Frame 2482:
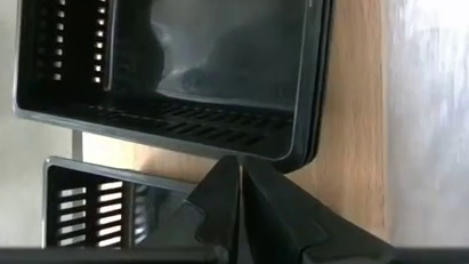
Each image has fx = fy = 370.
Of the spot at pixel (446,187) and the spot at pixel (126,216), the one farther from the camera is the spot at pixel (126,216).
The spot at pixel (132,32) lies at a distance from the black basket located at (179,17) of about 1.3 inches.
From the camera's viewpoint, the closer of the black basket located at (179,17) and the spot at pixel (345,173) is the spot at pixel (345,173).
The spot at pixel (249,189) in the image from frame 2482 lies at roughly 3.5 inches from the camera.
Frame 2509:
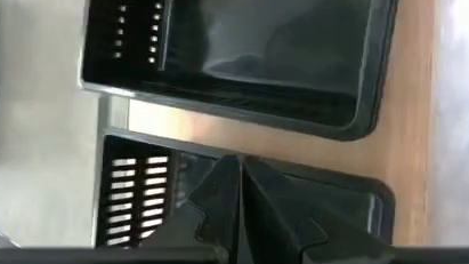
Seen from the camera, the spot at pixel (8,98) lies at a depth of 77.0 inches.
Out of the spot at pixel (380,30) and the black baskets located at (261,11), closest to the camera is the spot at pixel (380,30).
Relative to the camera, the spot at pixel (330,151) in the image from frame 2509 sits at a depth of 7.4 inches.
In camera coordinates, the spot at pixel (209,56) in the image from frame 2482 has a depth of 7.8 inches.
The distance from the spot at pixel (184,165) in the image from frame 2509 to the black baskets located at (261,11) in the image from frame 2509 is 4.1 inches.
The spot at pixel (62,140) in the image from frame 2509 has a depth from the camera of 66.8 inches.
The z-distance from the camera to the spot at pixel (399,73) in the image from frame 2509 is 6.8 inches.
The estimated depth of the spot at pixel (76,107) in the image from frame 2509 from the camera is 64.7 inches.
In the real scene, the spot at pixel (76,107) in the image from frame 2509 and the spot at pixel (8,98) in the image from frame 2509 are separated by 24.6 inches, point to point.
